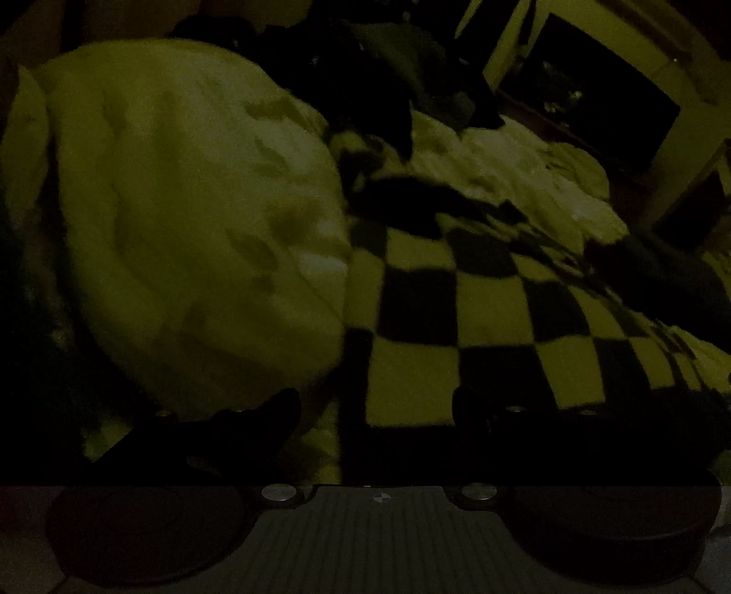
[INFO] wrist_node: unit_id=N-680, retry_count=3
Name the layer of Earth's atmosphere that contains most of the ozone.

The stratosphere.

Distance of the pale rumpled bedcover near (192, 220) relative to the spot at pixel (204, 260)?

About 2.3 cm.

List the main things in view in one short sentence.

A checkered cloth, pale bedding, some dark fabric, a dark screen and part of the gripper are in view.

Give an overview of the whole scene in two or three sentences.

The camera looks across a messy pile of soft bedding and cloth in a dark room. A checkered fabric lies beside a puffy pale bundle with darker markings, and a dark rectangular screen is in the upper right. Dark gripper parts run along the bottom edge.

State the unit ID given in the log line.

The unit ID is N-680.

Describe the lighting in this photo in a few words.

Very dim, with a yellowish tint.

